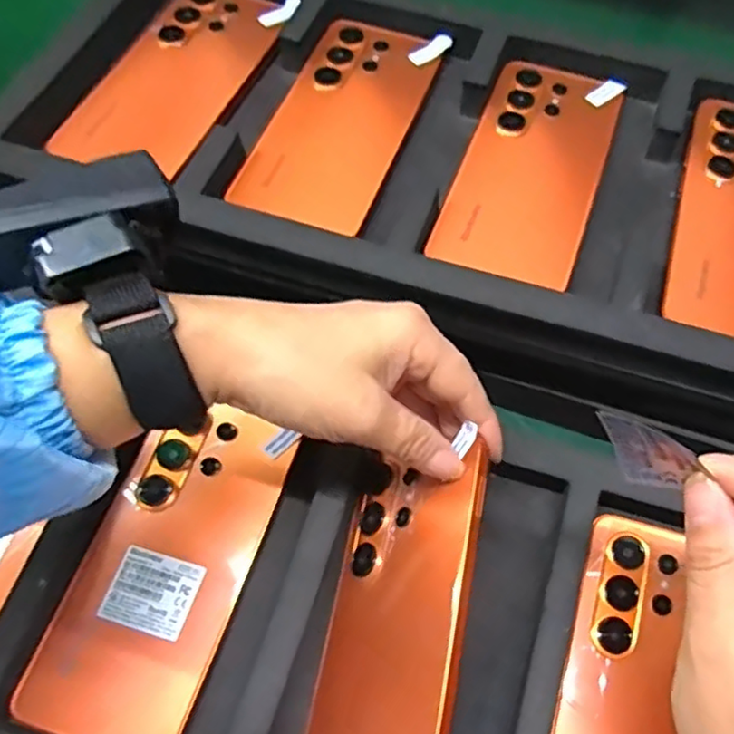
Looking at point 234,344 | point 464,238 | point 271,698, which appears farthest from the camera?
point 464,238

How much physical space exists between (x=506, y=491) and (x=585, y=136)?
217 mm

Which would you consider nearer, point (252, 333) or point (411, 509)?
point (252, 333)

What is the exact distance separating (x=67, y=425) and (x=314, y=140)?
9.34 inches

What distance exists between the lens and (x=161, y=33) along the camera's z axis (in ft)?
1.448

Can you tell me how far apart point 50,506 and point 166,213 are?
11.1 cm

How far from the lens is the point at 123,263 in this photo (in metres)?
0.233

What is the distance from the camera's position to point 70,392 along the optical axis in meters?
0.219

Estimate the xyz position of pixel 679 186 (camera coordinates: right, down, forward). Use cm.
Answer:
(18.1, -10.3, 36.7)

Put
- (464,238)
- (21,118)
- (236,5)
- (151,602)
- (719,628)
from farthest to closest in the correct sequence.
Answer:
(236,5), (21,118), (464,238), (151,602), (719,628)

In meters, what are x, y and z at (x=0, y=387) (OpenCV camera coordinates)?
(-0.111, 0.008, 0.210)

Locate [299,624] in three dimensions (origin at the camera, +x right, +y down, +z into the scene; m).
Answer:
(-0.030, 0.117, 0.279)

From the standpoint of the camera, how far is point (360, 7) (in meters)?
0.443

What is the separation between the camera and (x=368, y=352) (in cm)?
24.4

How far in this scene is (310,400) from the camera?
0.238 metres

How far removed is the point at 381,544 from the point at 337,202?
18.9 cm

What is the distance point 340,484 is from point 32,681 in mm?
163

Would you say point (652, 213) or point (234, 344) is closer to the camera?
point (234, 344)

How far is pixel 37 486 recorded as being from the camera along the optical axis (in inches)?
8.41

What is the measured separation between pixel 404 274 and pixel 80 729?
252 millimetres

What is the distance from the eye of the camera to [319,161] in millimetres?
384

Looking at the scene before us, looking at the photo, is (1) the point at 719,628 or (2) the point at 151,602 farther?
(2) the point at 151,602

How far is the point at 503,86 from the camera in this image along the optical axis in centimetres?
40.6
